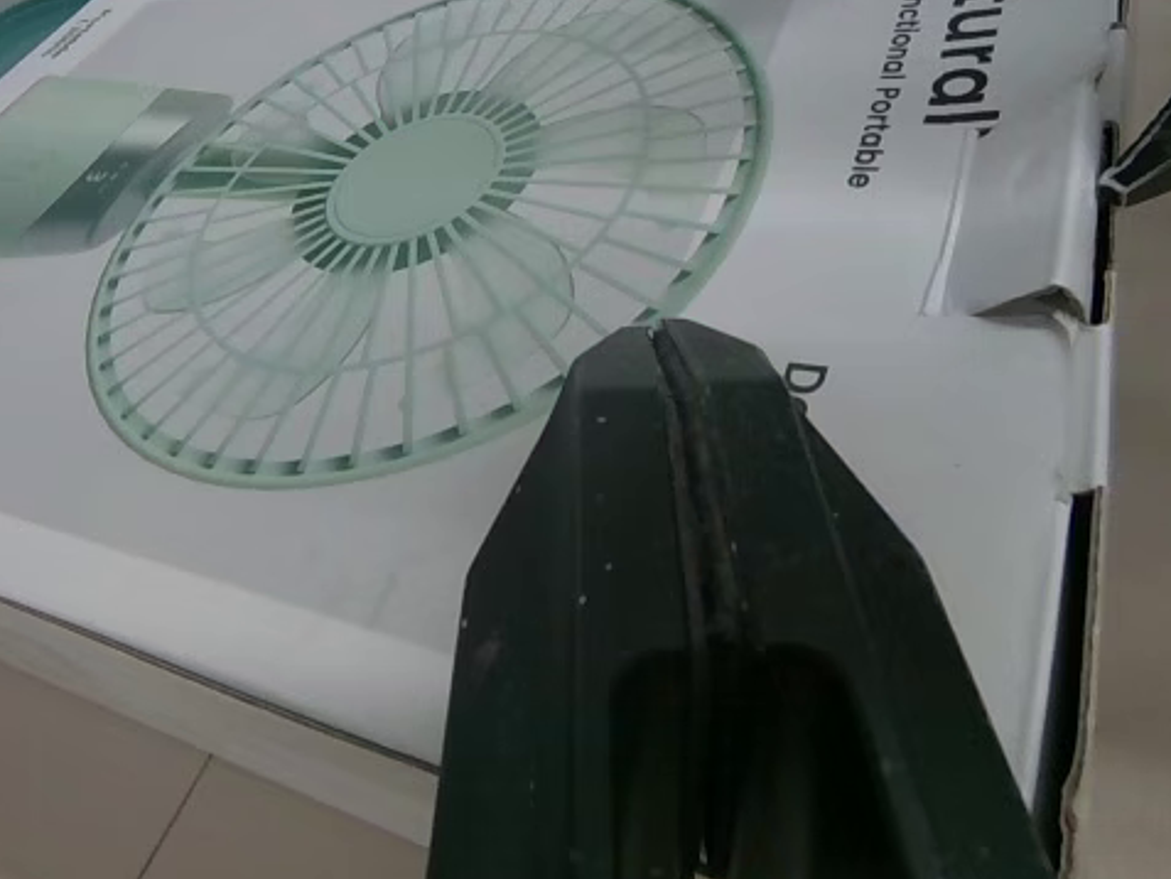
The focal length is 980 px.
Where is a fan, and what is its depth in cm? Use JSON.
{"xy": [506, 175], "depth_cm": 14.7}
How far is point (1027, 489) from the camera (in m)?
0.09
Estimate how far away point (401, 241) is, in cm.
14.3
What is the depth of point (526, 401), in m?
0.11
